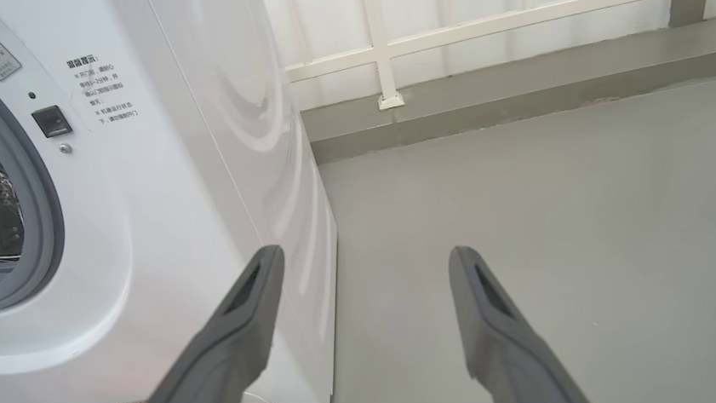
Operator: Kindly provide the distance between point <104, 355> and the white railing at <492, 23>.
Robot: 104.8 cm
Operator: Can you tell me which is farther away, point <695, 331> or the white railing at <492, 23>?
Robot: the white railing at <492, 23>
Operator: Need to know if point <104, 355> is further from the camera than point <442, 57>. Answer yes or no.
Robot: no
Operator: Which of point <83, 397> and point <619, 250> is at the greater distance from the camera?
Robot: point <619, 250>
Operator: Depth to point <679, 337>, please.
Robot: 50.7 cm
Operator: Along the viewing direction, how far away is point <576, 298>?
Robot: 59.5 cm
